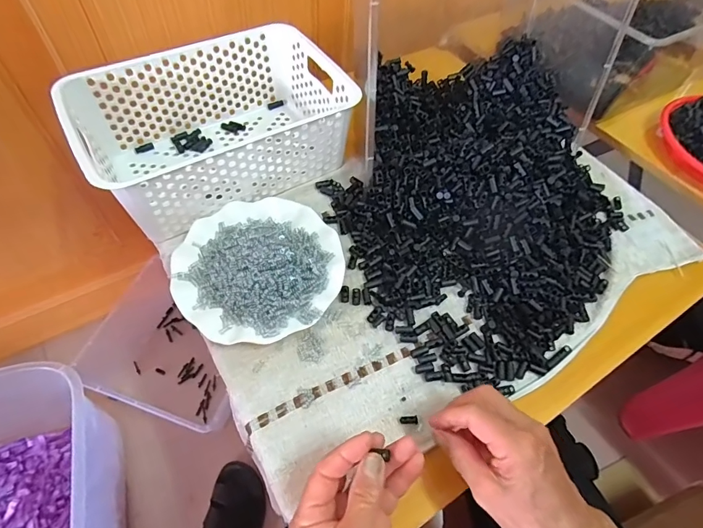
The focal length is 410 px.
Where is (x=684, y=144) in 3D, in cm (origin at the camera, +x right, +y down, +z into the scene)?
(50.2, -17.9, 61.8)

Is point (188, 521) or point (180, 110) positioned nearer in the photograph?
point (180, 110)

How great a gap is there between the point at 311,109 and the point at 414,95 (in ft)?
0.50

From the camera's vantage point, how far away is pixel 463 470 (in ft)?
1.06

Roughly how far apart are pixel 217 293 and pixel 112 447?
0.52 m

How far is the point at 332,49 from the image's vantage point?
0.72m

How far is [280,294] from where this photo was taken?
0.43m

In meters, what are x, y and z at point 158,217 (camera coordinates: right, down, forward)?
(-0.212, -0.051, 0.450)

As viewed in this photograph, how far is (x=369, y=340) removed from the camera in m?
0.43

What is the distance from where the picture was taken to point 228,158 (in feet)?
1.44

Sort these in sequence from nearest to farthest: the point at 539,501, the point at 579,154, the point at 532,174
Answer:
the point at 539,501 < the point at 532,174 < the point at 579,154

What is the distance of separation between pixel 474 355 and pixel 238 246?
0.28 meters

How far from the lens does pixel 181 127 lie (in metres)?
0.58

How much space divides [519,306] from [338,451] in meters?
0.26

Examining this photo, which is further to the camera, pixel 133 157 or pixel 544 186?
pixel 133 157

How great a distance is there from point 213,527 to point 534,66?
87.8cm

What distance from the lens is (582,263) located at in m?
0.49

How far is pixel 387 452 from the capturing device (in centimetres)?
32.0

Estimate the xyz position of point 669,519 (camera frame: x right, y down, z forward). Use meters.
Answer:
(0.520, 0.418, 0.670)

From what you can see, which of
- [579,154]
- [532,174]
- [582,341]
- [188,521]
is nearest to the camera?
[582,341]

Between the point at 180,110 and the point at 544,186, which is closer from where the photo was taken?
the point at 544,186

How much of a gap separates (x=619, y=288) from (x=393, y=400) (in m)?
0.31

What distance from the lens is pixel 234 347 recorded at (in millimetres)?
416
